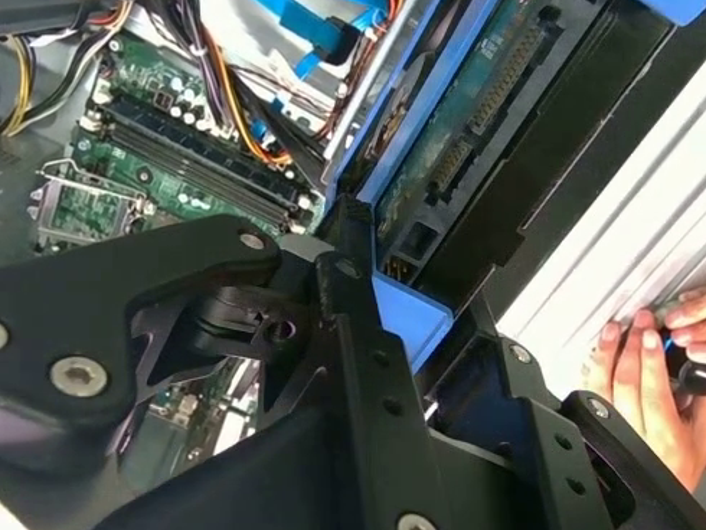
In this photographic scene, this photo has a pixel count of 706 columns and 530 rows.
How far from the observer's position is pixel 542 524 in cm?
7.4

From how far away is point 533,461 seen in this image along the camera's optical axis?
0.084m

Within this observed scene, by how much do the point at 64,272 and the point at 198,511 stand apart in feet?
0.130

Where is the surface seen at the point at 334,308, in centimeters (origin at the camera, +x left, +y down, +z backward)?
(0.3, 0.8, -9.9)

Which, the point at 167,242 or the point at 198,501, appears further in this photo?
the point at 167,242

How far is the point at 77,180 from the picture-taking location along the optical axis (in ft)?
1.320

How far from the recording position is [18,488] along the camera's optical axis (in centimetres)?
6.1

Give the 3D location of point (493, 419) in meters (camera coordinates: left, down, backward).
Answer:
(-0.027, 0.029, -0.107)

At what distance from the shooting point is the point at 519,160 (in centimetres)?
12.2

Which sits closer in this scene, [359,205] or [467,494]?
[467,494]

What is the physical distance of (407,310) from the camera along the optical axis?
0.409ft

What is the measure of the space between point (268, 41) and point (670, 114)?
27.6cm

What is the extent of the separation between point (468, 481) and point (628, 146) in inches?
7.29

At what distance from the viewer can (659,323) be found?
44.7 cm

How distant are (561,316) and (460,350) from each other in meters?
0.362

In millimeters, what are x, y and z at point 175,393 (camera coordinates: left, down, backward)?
(147, 107, -472)

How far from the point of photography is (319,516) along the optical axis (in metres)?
0.067

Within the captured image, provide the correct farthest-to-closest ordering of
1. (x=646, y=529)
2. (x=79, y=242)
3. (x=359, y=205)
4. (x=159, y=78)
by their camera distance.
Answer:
(x=79, y=242), (x=159, y=78), (x=359, y=205), (x=646, y=529)

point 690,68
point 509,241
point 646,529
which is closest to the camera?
point 646,529

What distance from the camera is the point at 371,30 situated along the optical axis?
0.299m

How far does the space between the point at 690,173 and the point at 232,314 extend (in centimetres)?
40.7

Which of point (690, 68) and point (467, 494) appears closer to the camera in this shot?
point (467, 494)
